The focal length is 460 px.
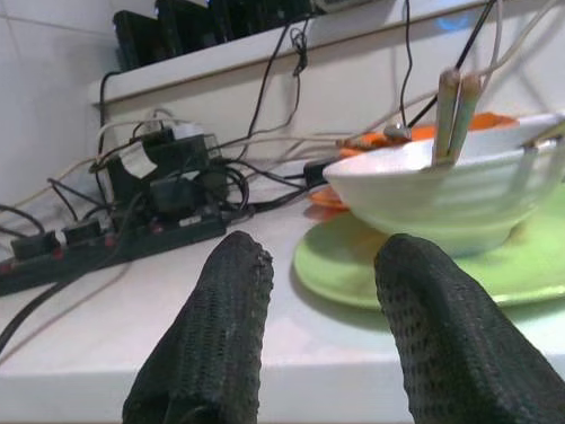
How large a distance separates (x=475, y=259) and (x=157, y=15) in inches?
29.37

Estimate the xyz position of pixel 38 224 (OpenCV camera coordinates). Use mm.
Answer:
(-312, 17, 586)

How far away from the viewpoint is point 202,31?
2.745 feet

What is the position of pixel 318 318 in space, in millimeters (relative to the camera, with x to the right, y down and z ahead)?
(20, 60, 251)

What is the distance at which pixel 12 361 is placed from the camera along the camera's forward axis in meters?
0.306

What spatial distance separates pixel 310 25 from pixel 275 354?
1.928ft

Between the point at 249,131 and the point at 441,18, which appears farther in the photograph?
the point at 249,131

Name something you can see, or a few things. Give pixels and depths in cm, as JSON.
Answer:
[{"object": "ledge", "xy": [262, 47], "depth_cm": 73.1}, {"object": "wall", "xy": [3, 82], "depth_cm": 68.2}, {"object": "black power strip", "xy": [94, 246], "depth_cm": 51.2}]

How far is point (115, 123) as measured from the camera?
78.2cm

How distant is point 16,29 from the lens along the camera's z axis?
2.375 ft

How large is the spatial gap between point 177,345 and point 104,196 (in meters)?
0.758

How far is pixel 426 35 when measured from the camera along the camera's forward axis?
671 millimetres

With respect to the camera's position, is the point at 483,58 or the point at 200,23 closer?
the point at 483,58

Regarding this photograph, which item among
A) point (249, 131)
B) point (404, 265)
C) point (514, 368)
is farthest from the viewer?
point (249, 131)

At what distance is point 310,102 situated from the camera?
0.754 metres

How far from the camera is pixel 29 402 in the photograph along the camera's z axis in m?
0.287

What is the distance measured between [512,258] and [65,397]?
0.282m

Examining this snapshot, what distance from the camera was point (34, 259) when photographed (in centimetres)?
49.8
